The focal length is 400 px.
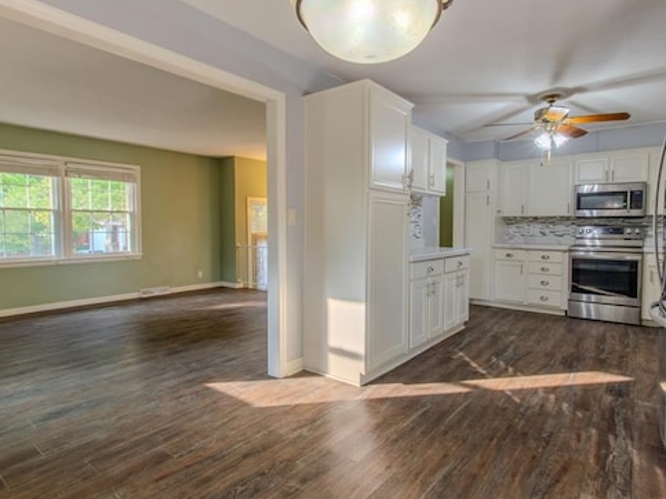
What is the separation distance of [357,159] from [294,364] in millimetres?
1676

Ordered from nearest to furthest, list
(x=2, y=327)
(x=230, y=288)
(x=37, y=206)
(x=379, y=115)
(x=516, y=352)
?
(x=379, y=115) < (x=516, y=352) < (x=2, y=327) < (x=37, y=206) < (x=230, y=288)

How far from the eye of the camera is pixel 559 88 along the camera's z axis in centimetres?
361

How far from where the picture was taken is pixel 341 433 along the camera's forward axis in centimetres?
230

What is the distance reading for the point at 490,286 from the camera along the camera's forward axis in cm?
557

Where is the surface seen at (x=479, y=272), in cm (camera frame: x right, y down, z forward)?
(214, 33, 570)

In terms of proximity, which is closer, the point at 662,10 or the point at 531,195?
the point at 662,10

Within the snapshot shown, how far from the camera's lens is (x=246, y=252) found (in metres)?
7.72

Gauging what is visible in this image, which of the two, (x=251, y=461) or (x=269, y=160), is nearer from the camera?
(x=251, y=461)

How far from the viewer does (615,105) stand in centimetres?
404

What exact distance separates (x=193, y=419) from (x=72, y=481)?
67 centimetres

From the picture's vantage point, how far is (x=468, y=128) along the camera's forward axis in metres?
5.12

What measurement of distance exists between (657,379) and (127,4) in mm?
4289

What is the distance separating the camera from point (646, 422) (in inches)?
90.1

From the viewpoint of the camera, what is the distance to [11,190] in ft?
17.9

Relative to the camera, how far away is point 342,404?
8.73ft

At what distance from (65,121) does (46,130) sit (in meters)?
0.71

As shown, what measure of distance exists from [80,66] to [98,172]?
3.16 metres

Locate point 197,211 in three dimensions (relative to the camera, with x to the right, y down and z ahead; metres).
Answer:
(-2.45, -0.70, 7.53)

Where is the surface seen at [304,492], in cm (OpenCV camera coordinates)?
(-12, 108, 181)

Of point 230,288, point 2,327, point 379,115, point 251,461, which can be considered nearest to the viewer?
point 251,461

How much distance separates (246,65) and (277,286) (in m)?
1.58

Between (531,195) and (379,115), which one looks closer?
(379,115)
